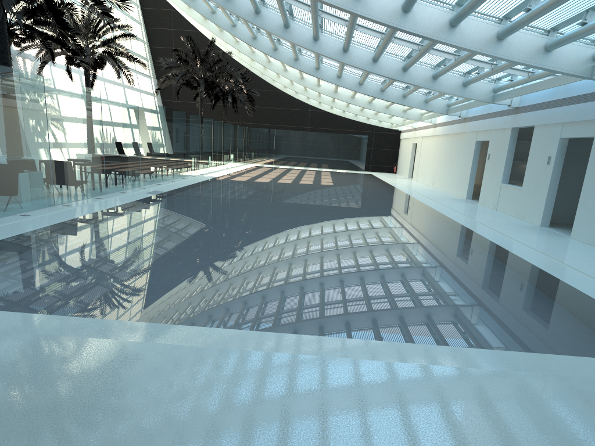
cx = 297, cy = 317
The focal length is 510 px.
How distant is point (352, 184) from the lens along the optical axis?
25.0 metres

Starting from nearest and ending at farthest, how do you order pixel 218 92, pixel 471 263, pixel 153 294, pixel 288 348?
pixel 288 348 < pixel 153 294 < pixel 471 263 < pixel 218 92

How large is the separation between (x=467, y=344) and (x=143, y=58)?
1536 inches

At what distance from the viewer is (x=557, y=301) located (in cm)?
655

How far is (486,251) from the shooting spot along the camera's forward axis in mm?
9689

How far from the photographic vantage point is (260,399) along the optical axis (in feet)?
11.3

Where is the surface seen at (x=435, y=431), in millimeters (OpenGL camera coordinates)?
(869, -722, -3189)

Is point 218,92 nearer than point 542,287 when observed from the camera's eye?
No

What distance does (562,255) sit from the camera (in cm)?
956

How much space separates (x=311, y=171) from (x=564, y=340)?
32.6m

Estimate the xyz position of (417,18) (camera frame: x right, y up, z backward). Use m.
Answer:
(2.32, 5.77, -9.79)

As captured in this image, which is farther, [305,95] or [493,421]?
[305,95]

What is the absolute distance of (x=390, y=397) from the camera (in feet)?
11.8

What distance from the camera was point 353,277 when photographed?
7064 mm

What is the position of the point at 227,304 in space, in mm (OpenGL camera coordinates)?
(-765, 144, -5536)

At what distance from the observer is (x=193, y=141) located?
23.0 metres

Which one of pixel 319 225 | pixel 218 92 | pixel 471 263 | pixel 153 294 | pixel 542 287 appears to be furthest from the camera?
pixel 218 92

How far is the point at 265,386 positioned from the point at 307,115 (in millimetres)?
39083

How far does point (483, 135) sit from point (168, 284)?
1683cm

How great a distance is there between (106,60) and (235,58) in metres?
19.2

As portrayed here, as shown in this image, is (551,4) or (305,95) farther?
(305,95)

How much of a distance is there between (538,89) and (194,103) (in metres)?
32.3

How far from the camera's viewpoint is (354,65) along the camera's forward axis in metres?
15.6
